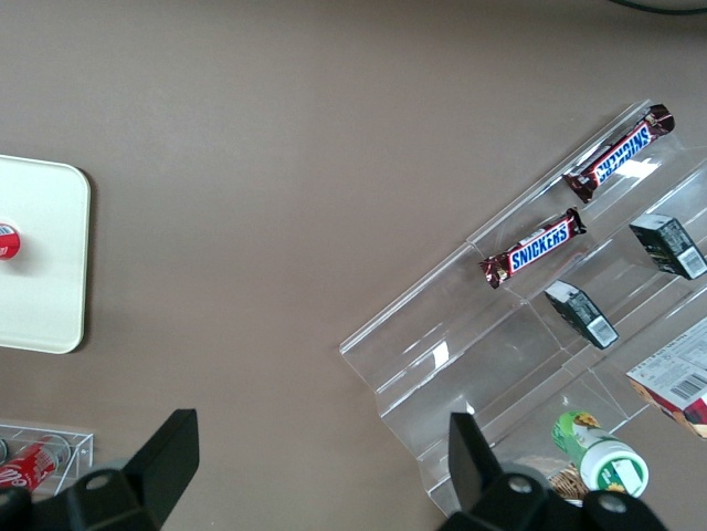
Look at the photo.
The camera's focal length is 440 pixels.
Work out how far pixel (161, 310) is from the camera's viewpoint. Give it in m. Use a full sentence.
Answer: From where the picture was taken, pixel (161, 310) is about 0.614 m away.
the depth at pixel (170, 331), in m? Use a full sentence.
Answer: The estimated depth of pixel (170, 331) from the camera is 0.618 m.
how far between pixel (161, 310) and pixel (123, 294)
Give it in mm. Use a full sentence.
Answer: The direct distance between pixel (161, 310) and pixel (123, 294) works out to 57 mm.
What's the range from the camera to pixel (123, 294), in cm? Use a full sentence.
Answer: From the viewpoint of this photo, pixel (123, 294) is 61.3 cm away.
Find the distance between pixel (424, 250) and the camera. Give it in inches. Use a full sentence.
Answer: Looking through the camera, pixel (424, 250) is about 23.6 in away.
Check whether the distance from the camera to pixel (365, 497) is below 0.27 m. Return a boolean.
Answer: False
